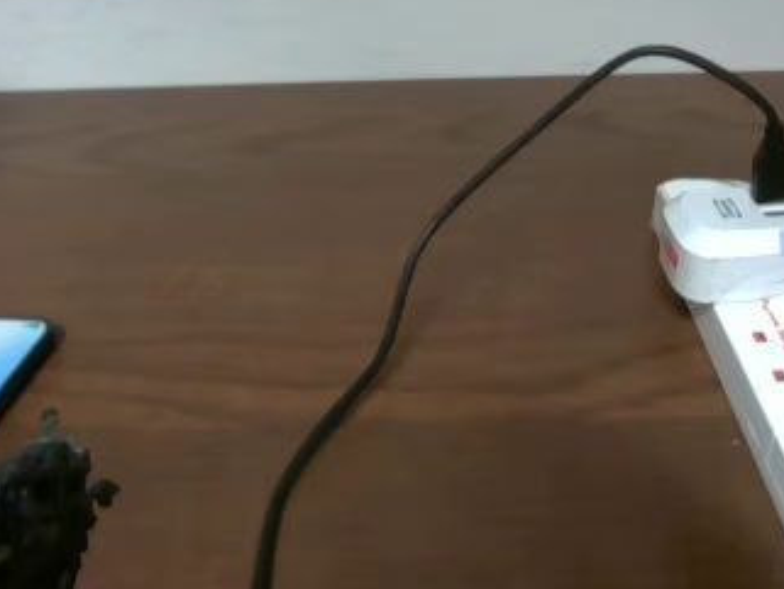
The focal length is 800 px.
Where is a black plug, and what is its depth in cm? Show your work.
Location: (775, 155)
Opposite edges: (774, 123), (774, 201)
Size in pixels = 201 - 123 = 78 px
Real size ~ 3.3 cm
Depth = focal length * real size / size in pixels = 800 * 3.3 / 78 = 33.8 cm
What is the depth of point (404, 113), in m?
0.560
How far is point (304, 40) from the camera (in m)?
0.598
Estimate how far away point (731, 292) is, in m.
0.334
